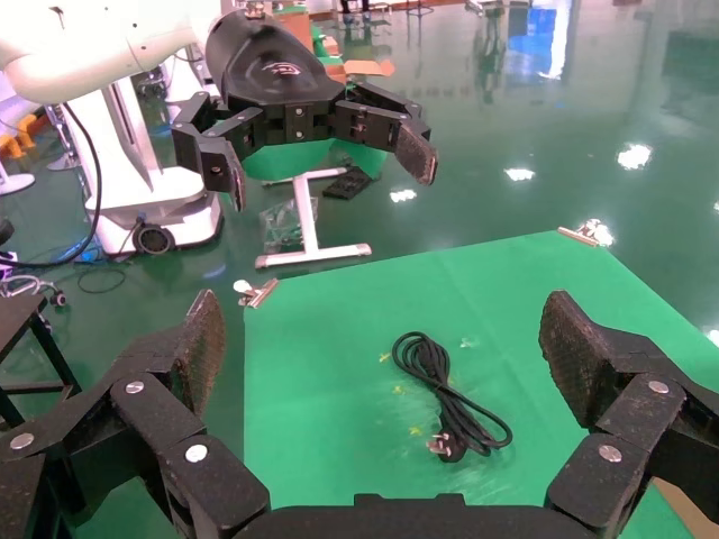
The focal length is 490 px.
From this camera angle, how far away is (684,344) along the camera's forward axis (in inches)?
24.89

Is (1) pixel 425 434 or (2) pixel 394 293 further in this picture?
(2) pixel 394 293

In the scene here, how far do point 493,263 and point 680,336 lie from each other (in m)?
0.281

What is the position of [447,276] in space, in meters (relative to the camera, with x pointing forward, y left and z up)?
(0.792, -0.141, -0.012)

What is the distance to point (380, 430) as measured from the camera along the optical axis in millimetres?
545

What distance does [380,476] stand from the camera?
19.59 inches

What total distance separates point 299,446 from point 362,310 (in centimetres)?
24.8

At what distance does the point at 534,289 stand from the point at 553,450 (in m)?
0.296

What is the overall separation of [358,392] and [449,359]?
12.4cm

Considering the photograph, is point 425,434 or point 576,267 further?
point 576,267

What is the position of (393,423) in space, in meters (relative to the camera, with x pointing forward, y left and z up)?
(0.552, -0.038, -0.175)

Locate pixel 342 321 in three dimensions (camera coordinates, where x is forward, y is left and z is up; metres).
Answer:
(0.713, 0.026, -0.076)

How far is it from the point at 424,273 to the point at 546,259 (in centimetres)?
20.6

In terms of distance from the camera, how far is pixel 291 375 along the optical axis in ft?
2.050

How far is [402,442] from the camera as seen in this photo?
531 millimetres

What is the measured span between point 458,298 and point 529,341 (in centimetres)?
12.9

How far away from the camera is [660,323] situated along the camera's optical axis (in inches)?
26.30

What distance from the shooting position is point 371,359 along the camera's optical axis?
0.640m

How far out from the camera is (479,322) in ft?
2.276

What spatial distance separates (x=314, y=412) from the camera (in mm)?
573
